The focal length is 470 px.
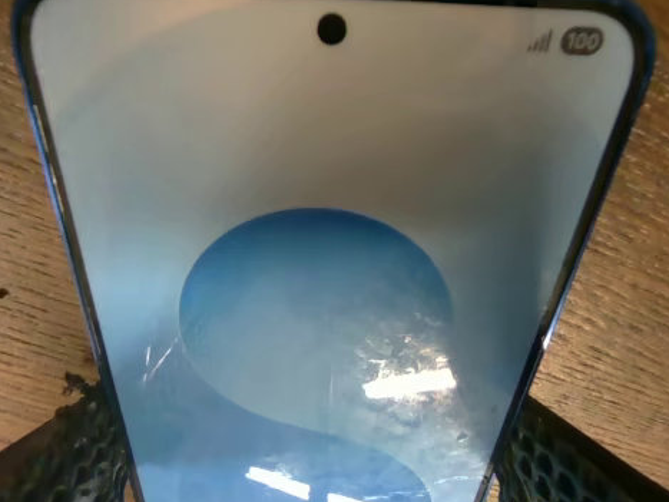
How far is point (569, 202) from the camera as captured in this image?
6.3cm

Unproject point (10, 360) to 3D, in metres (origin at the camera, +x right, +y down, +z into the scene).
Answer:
(-0.068, 0.023, 0.094)

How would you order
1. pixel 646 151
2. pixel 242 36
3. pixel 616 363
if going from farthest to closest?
pixel 616 363 → pixel 646 151 → pixel 242 36

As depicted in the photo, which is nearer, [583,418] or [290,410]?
[290,410]

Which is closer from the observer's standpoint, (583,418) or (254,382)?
(254,382)

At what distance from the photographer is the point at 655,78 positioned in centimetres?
6.9

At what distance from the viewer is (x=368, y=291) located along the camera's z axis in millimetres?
70

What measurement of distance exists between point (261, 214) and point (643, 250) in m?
0.069

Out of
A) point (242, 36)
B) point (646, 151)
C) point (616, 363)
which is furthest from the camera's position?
point (616, 363)

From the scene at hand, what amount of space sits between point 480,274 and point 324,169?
0.028 metres

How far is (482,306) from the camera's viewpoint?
0.232 ft

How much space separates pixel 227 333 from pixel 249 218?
0.067ft

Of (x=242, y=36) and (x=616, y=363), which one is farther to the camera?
(x=616, y=363)

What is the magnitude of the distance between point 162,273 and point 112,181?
0.048 feet

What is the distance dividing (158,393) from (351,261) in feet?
0.137

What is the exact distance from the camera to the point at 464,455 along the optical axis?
8.7 centimetres

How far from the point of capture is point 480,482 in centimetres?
9.0

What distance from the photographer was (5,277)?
84 mm

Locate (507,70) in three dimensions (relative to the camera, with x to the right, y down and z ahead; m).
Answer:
(0.020, -0.021, 0.054)

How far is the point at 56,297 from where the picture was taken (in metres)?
0.086

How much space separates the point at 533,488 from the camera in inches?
3.24

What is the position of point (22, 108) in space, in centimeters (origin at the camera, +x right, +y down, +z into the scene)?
(-4.8, -2.2, 6.9)
